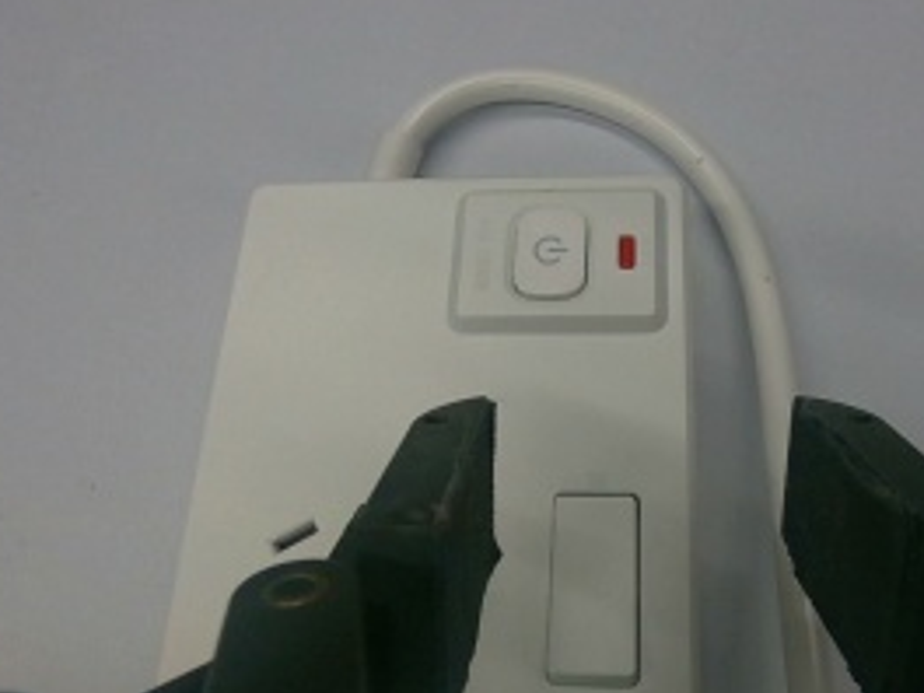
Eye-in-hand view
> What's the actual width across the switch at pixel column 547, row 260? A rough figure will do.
13mm.
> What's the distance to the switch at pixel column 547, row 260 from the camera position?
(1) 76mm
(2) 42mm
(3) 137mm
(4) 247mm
(3) 137mm
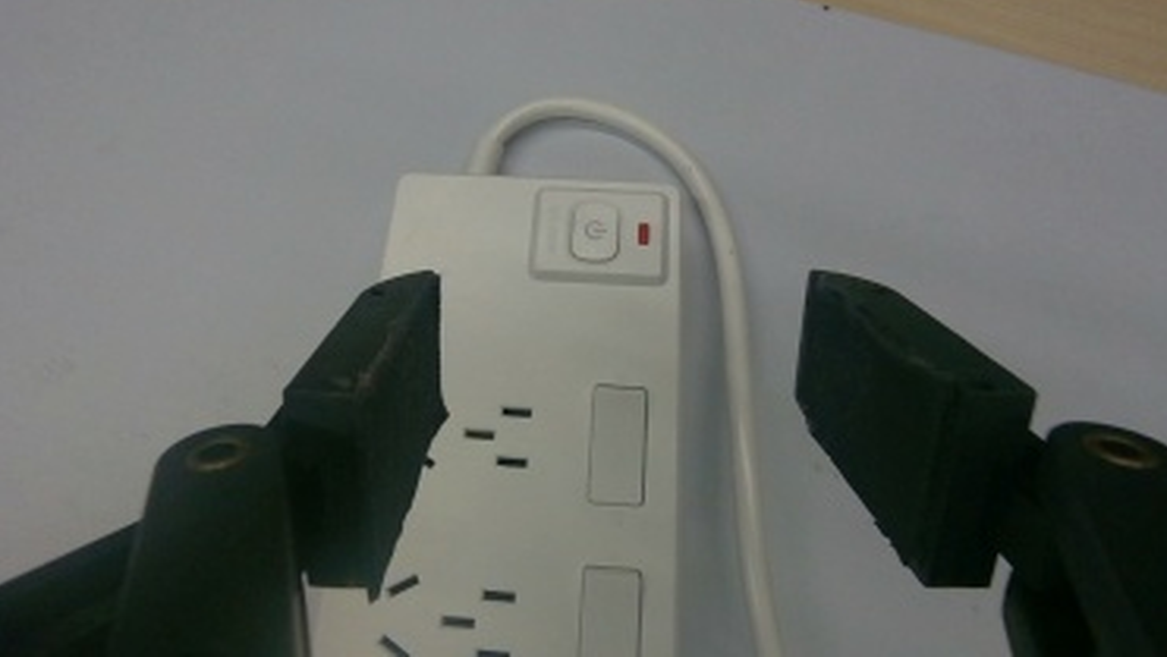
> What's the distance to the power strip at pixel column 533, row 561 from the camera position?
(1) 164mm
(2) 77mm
(1) 164mm
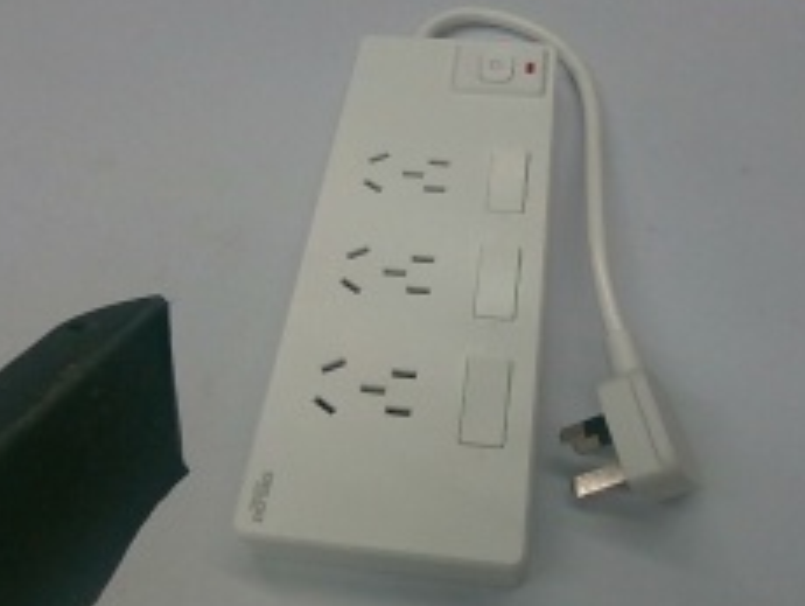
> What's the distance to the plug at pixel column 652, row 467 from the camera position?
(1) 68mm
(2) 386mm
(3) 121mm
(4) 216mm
(4) 216mm
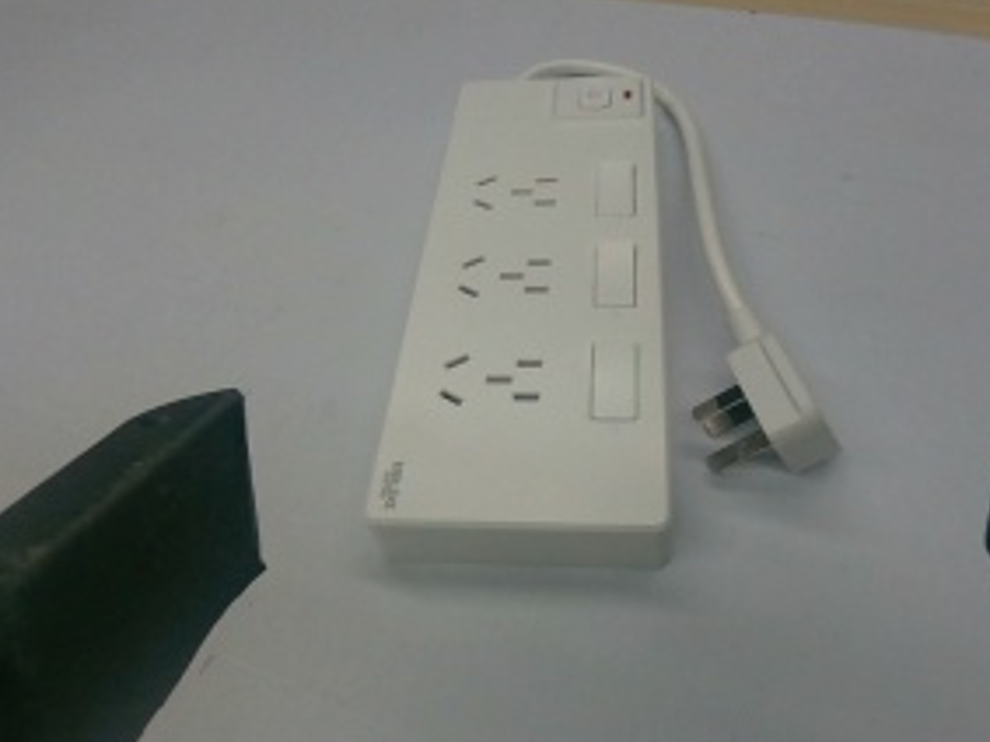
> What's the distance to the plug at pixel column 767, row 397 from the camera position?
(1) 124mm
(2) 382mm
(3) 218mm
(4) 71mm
(3) 218mm
